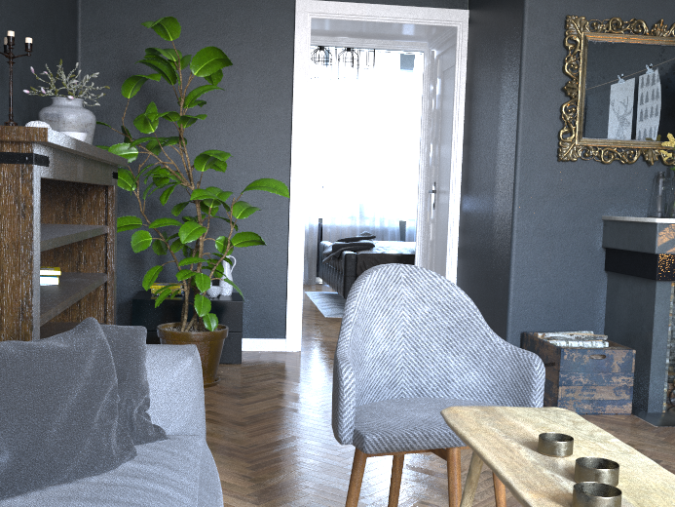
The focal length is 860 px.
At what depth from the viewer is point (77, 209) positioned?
4.16m

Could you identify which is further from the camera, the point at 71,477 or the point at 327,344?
the point at 327,344

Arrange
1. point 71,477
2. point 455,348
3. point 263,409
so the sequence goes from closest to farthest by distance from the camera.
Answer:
point 71,477 → point 455,348 → point 263,409

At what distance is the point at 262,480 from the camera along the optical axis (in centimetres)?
305

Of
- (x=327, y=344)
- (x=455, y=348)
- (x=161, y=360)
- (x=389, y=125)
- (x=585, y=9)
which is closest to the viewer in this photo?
(x=161, y=360)

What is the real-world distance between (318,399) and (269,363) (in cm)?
98

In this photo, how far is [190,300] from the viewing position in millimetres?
5117

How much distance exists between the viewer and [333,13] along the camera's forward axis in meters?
5.61

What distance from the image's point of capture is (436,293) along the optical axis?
2670 mm

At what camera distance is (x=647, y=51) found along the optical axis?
4.72 meters

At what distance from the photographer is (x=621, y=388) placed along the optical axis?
422 centimetres

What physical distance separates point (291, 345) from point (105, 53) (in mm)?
2212

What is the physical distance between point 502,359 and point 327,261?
5710mm

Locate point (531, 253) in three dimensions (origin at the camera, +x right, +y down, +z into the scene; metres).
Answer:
(1.06, 0.00, 4.73)

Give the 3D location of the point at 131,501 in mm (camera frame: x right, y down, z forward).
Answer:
(-395, 476, 1641)

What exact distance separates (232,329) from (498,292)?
1582 mm

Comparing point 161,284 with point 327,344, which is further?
point 327,344

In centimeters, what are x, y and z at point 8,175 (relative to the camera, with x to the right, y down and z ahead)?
(-91, -22, 238)

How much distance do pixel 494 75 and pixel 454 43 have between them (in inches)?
41.3

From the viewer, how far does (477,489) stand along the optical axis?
3.03 metres

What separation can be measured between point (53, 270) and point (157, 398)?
5.28ft

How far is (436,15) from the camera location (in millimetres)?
5695

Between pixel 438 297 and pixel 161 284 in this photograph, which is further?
pixel 161 284
